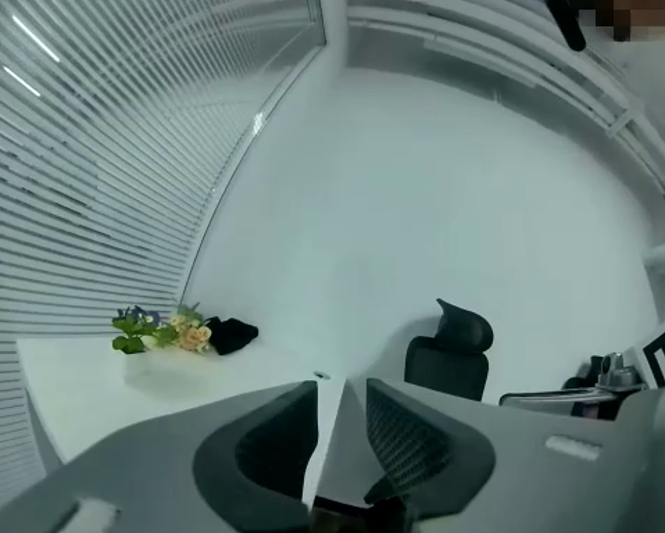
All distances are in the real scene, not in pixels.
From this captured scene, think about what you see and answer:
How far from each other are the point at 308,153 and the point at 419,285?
86.5cm

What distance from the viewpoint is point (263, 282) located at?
36.55 inches

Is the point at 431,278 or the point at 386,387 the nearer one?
the point at 386,387

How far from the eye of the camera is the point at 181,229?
62.0 centimetres

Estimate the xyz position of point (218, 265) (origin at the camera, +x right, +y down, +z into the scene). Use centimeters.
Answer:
(-45.2, -0.6, 78.4)

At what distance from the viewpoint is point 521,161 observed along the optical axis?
35.01 inches

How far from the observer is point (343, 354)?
0.820m

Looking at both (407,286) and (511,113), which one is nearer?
(407,286)

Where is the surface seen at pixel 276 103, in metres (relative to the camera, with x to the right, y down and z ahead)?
(-0.246, -0.708, 0.777)

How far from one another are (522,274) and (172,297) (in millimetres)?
1463

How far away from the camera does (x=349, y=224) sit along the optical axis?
0.932m

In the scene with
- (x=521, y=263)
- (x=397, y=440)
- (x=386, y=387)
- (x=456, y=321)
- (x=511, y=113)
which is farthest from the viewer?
(x=511, y=113)

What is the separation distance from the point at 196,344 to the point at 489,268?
1.154 metres

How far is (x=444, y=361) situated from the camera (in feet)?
1.978

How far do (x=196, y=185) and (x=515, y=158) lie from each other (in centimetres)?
157.0

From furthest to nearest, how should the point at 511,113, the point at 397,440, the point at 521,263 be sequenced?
the point at 511,113 → the point at 521,263 → the point at 397,440

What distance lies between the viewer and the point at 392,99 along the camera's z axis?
107.4 centimetres

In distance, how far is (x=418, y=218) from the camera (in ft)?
2.938

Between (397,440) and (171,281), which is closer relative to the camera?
(397,440)

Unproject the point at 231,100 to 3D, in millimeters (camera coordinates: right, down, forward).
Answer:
(-361, -586, 600)

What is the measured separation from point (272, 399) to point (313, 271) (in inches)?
32.61

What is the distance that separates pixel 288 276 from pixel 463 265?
77.6 centimetres

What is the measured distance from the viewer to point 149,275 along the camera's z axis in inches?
20.85
